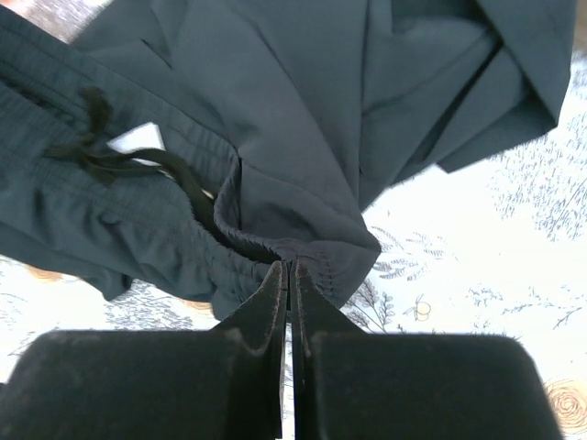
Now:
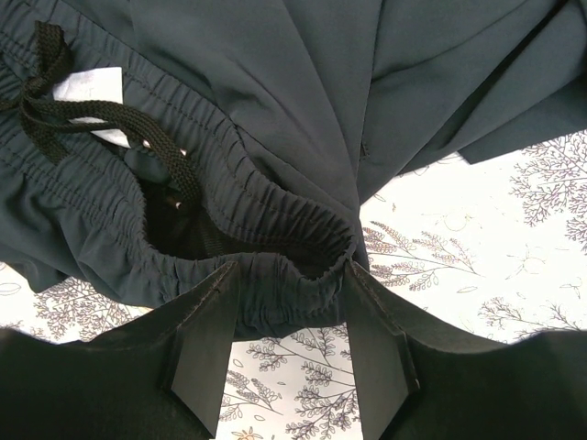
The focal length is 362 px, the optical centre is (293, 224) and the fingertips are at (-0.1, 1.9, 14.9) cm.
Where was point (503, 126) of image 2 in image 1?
[469, 141]
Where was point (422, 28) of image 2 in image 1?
[393, 74]
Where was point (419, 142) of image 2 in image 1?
[401, 159]
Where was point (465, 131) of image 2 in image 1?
[438, 148]
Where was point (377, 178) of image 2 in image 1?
[373, 190]
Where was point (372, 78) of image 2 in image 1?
[362, 113]
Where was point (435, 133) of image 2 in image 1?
[413, 151]
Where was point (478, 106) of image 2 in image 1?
[446, 128]
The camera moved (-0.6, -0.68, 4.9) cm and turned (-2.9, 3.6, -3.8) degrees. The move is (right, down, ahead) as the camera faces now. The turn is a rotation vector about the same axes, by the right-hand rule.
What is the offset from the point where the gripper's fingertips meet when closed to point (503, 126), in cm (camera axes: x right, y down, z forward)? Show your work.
Match in image 1: (469, 141)
Lens distortion: small
With the camera's turn undone = (469, 141) rotated by (2.9, -3.6, 3.8) degrees = (449, 135)
Parallax in x = 449 - 503 = -54 px
Pixels from centre = 449 - 293 = 156 px
Depth = (focal length × move right - pixels from centre × move ahead) / parallax = (362 × (-0.6) - 156 × 4.9) / (-54) = (-217.2 - 764.4) / (-54) = -981.6 / (-54) = 18.2 cm
Right of the camera ≈ 10.7 cm
Down from the camera ≈ -5.0 cm
From the fingertips = (right, down, depth) - fingertips = (10.7, -5.0, 18.2) - (-0.1, 1.9, 14.9) = (10.8, -6.9, 3.3) cm
Would closing now pinch that exact spot? no
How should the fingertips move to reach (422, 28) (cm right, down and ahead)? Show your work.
Match in image 1: (393, 74)
Lens distortion: small
With the camera's turn undone = (393, 74) rotated by (2.9, -3.6, 3.8) degrees = (381, 61)
Parallax in x = 381 - 422 = -41 px
Pixels from centre = 381 - 293 = 88 px
Depth = (focal length × move right - pixels from centre × move ahead) / parallax = (362 × (-0.6) - 88 × 4.9) / (-41) = (-217.2 - 431.2) / (-41) = -648.4 / (-41) = 15.8 cm
Right of the camera = (x - centre x) × depth / focal length = (422 - 293) × 15.8 / 362 = 5.6 cm
Down from the camera = (y - centre y) × depth / focal length = (28 - 224) × 15.8 / 362 = -8.6 cm
From the fingertips = (right, down, depth) - fingertips = (5.6, -8.6, 15.8) - (-0.1, 1.9, 14.9) = (5.7, -10.5, 0.9) cm
Would closing now pinch that exact spot? no
